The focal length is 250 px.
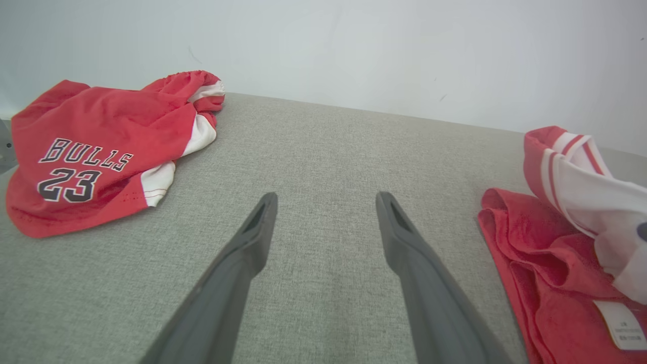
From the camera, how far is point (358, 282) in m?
0.167

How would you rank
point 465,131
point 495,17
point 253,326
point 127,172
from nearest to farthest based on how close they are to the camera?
point 253,326 → point 127,172 → point 465,131 → point 495,17

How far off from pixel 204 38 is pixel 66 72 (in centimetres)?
38.8

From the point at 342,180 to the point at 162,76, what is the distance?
582 millimetres

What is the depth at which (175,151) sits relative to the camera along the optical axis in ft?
0.743

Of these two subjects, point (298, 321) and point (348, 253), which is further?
point (348, 253)

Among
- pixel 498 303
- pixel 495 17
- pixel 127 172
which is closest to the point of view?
pixel 498 303

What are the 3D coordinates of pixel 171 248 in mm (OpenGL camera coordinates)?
(-109, -40, -172)

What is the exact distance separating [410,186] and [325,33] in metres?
0.424

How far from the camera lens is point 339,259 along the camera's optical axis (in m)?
0.177

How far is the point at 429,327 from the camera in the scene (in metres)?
0.060

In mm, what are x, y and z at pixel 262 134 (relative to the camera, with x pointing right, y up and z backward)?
(-74, 70, -295)

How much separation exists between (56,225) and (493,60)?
2.382 ft

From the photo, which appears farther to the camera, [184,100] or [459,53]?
[459,53]

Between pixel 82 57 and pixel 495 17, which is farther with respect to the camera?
pixel 82 57

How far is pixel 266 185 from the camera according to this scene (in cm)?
22.4

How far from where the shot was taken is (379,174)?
251 millimetres

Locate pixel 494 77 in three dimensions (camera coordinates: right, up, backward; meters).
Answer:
(0.382, 0.257, -0.528)

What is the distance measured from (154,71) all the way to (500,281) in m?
0.744

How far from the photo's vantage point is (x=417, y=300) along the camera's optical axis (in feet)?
0.223

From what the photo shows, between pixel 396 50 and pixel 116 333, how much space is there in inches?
23.78

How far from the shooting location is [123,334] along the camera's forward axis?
13.5cm

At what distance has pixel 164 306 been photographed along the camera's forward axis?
0.146 metres
